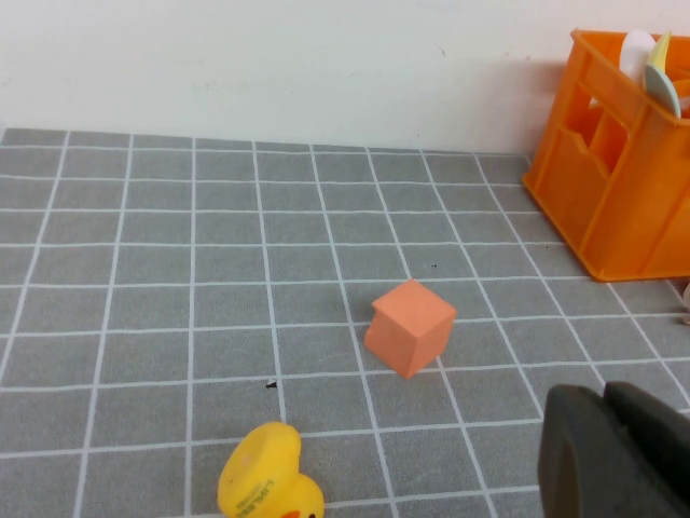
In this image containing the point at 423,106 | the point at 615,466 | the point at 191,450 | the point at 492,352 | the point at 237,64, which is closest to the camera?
the point at 615,466

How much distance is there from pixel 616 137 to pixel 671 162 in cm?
6.1

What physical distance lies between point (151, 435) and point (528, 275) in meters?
0.299

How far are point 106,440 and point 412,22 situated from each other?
0.404 metres

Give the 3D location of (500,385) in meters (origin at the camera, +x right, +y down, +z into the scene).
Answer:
(0.101, 0.075, 0.413)

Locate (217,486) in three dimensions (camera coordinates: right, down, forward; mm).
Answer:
(-64, 113, 338)

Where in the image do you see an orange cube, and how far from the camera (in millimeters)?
(410, 326), 389 millimeters

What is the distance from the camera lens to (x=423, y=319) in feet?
1.291

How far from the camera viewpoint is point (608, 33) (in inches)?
20.09

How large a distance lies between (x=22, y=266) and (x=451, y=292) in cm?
29.9

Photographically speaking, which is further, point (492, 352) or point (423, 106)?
point (423, 106)

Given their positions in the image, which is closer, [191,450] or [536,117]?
[191,450]

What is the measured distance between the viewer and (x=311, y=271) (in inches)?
18.68

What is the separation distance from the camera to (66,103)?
568 millimetres

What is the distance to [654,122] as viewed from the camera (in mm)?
425

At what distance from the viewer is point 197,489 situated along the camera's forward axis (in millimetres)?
336

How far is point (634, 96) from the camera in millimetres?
446

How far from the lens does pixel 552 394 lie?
0.360ft
